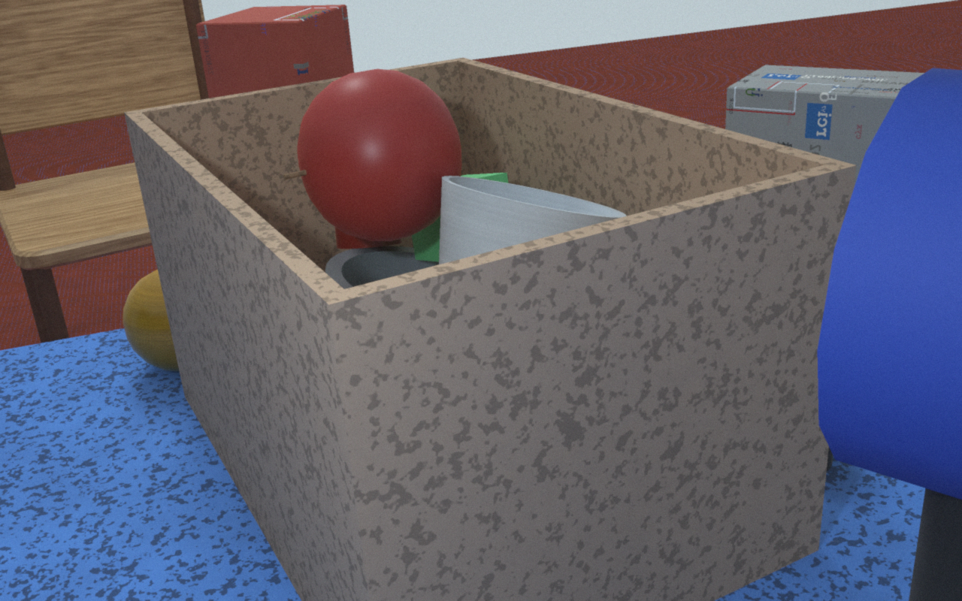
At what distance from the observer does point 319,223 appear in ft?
1.881

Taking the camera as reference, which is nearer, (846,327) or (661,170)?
(846,327)

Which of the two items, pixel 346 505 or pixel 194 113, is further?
pixel 194 113

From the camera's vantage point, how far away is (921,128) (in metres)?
0.178

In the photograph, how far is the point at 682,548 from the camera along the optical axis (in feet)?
1.219

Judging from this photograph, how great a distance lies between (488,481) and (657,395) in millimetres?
68

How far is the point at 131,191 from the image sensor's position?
1.675 metres

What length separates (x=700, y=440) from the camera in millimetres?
356

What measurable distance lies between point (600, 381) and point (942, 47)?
500.1 centimetres

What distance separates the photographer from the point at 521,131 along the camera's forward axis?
53.5 cm

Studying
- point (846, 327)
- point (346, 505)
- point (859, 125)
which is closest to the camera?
point (846, 327)

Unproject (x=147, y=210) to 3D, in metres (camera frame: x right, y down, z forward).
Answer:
(-0.178, -0.048, 0.520)

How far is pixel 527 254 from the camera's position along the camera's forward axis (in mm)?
290

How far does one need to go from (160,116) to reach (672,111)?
3519 millimetres

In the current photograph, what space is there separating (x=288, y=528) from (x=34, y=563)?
5.38 inches

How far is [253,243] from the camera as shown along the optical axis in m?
0.323

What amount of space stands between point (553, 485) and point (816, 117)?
0.279m

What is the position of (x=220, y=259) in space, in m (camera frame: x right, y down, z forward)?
(-0.101, -0.016, 0.379)

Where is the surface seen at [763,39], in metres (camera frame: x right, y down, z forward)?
(1.490, -1.379, 5.148)

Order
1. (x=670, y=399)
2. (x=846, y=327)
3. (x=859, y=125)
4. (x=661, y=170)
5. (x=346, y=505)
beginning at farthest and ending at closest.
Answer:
1. (x=859, y=125)
2. (x=661, y=170)
3. (x=670, y=399)
4. (x=346, y=505)
5. (x=846, y=327)

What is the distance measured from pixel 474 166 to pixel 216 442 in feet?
0.735

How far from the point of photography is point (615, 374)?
0.324 metres

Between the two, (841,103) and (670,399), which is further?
(841,103)
